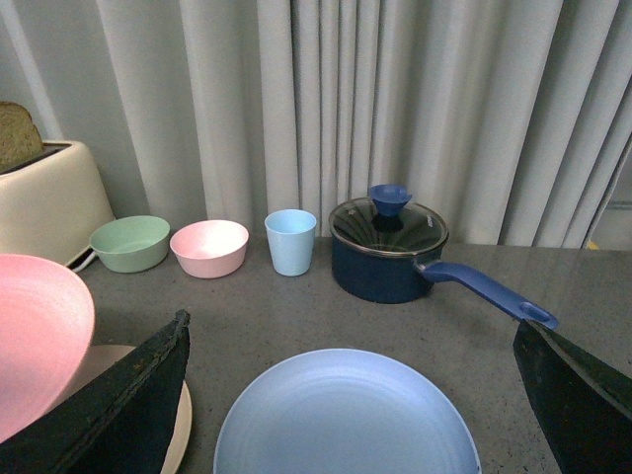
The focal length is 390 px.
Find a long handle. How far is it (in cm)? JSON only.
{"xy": [435, 272], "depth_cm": 47.2}
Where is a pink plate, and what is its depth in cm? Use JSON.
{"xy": [46, 306], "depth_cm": 34.8}
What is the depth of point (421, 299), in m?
0.55
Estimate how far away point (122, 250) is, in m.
0.65
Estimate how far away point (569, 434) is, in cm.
8.1
